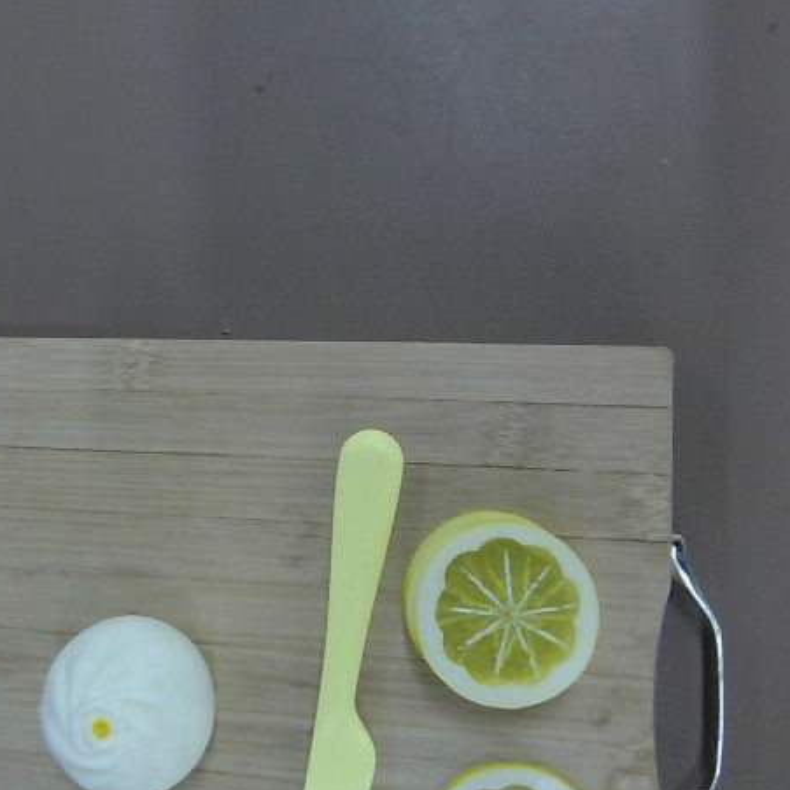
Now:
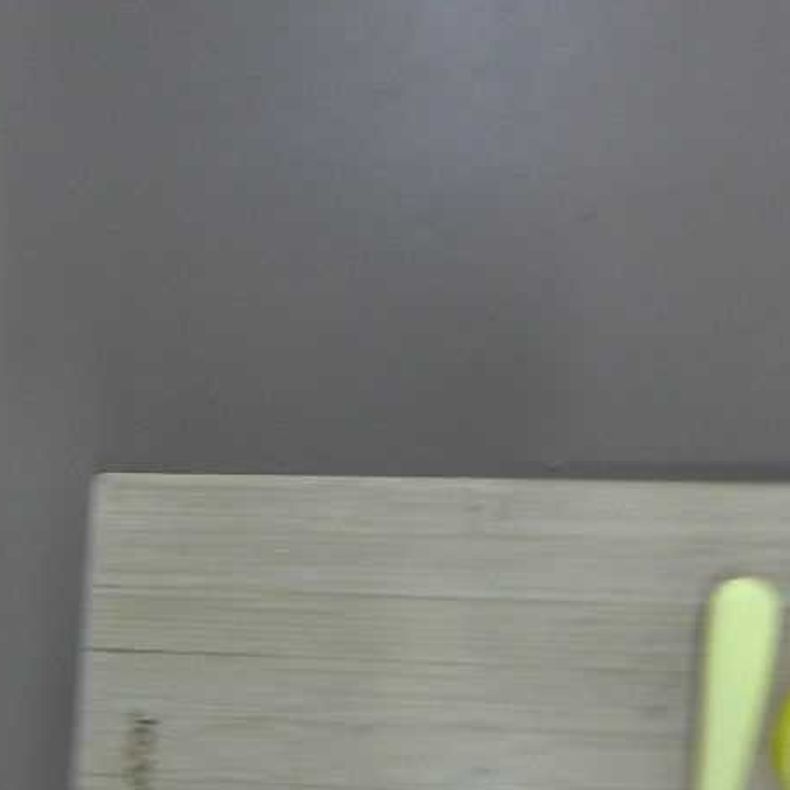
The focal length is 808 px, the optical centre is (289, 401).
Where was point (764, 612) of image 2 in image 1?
[388, 464]
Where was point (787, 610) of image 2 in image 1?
[420, 464]
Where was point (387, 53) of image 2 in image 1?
out of view
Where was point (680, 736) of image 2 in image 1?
[314, 584]
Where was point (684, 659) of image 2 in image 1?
[320, 510]
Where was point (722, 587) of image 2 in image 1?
[349, 440]
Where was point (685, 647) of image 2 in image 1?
[322, 499]
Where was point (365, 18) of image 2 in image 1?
out of view
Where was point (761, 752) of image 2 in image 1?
[387, 600]
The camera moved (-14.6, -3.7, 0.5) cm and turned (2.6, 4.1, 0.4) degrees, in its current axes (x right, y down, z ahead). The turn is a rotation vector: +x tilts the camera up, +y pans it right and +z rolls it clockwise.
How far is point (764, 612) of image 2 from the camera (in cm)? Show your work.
In image 1: (388, 464)
Lens distortion: small
With the camera's turn undone = (388, 464) rotated by (-2.6, -4.1, -0.4) degrees = (331, 500)
Shift in x = 331 - 764 = -433 px
Pixels from centre = 331 - 289 = 42 px
Depth = (focal length · move right - pixels from centre · move ahead) / shift = (808 · (-14.6) - 42 · 0.5) / (-433) = (-11796.8 - 21) / (-433) = -11817.8 / (-433) = 27.3 cm
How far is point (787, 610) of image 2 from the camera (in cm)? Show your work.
In image 1: (420, 464)
Lens distortion: small
With the camera's turn undone = (420, 464) rotated by (-2.6, -4.1, -0.4) degrees = (362, 500)
Shift in x = 362 - 787 = -425 px
Pixels from centre = 362 - 289 = 73 px
Depth = (focal length · move right - pixels from centre · move ahead) / shift = (808 · (-14.6) - 73 · 0.5) / (-425) = (-11796.8 - 36.5) / (-425) = -11833.3 / (-425) = 27.8 cm
